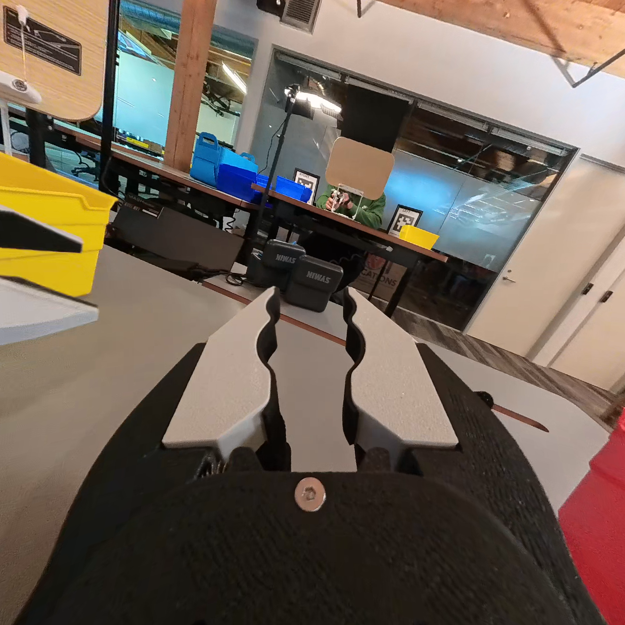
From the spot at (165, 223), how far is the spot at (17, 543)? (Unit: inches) Straight line: 20in.
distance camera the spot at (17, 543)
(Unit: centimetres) Roughly 10cm from the viewpoint.
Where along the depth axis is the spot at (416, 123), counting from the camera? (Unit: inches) Maybe 126in.
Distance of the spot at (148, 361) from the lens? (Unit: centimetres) I'd estimate 22cm.
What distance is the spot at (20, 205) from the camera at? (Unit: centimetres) Somewhere near 18cm.
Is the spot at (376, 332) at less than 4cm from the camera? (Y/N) N
